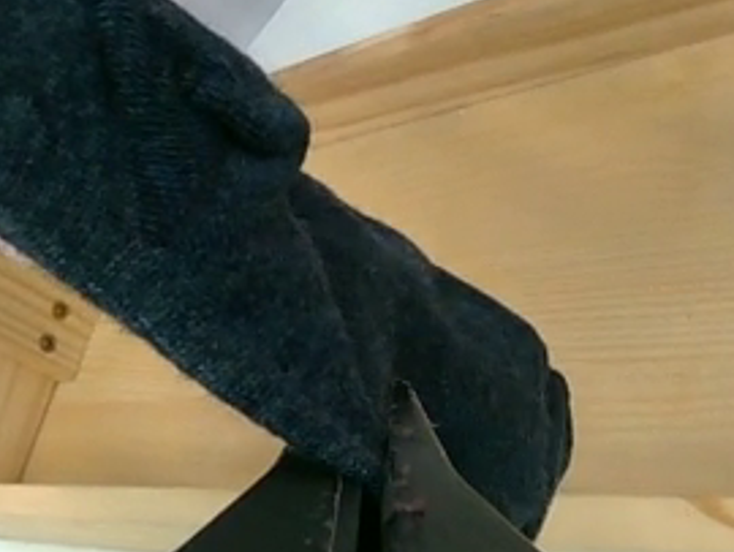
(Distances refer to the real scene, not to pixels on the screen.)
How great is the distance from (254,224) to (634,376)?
11.40 inches

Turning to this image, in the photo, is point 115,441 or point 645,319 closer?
point 645,319

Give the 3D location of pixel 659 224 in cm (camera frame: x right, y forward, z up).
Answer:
(10.9, 39.8, 1.9)

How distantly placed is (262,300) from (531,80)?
0.390m

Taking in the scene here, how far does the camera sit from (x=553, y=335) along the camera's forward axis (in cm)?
40.6

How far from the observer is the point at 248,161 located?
0.107 metres

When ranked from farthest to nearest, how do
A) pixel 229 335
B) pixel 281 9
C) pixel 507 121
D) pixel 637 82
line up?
pixel 281 9 > pixel 507 121 > pixel 637 82 > pixel 229 335

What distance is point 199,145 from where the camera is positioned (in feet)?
0.341

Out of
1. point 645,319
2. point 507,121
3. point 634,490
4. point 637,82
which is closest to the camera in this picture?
point 634,490

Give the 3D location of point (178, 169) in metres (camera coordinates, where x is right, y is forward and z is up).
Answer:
(-0.018, 0.102, 0.010)

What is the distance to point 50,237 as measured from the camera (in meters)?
0.097

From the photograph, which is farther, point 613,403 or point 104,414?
point 104,414

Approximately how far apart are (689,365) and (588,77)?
0.152m

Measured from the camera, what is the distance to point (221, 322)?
0.103 m

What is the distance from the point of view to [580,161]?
44.0cm

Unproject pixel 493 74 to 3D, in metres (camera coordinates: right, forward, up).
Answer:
(0.057, 0.479, 0.091)

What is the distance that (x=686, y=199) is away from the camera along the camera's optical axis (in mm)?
396

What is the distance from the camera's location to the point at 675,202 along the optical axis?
0.398 m

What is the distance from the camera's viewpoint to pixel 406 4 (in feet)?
1.948

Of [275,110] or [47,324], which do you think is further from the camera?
[47,324]

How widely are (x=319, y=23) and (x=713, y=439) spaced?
1.287ft

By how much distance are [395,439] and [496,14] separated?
354 mm

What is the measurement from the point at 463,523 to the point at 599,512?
0.220 metres
